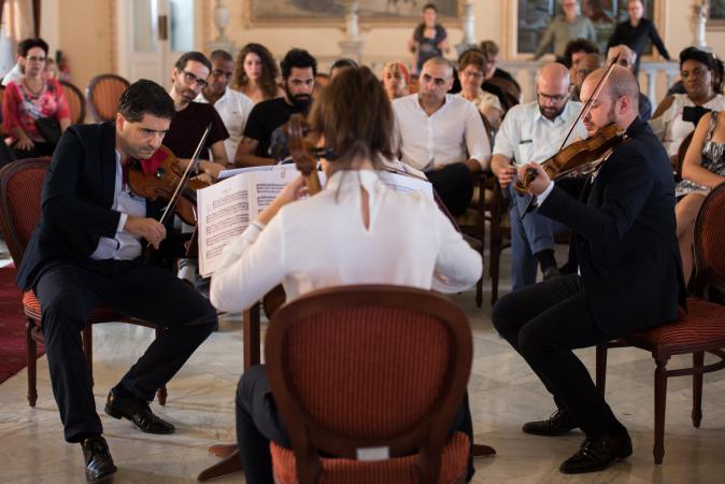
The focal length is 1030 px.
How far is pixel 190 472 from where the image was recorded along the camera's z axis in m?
2.93

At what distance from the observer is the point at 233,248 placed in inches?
80.6

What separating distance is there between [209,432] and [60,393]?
1.87 feet

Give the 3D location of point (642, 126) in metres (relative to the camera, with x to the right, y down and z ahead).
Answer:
(0.81, -0.33, 2.98)

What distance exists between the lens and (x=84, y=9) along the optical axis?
11961mm

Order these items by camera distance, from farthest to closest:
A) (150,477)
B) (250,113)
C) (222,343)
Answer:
(250,113) → (222,343) → (150,477)

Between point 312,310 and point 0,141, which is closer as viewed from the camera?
point 312,310

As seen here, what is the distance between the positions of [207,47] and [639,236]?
31.7ft

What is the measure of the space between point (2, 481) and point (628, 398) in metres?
2.07

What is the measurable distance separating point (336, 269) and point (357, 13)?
10.2 m

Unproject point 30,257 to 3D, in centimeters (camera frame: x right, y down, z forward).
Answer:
(-100, 5, 312)

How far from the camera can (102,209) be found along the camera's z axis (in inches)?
120

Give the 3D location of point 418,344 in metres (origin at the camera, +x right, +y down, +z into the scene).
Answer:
(0.10, 0.18, 1.84)

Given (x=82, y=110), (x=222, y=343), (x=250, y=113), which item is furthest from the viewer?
(x=82, y=110)

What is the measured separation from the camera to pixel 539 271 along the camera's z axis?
564 cm

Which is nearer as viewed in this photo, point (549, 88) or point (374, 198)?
point (374, 198)

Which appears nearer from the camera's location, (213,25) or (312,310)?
(312,310)

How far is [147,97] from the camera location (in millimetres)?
3049

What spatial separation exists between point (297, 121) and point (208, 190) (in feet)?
2.78

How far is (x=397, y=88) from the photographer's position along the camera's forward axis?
606 cm

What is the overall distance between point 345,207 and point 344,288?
24 centimetres

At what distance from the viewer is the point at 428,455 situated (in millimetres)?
1930

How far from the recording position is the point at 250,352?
9.96 ft
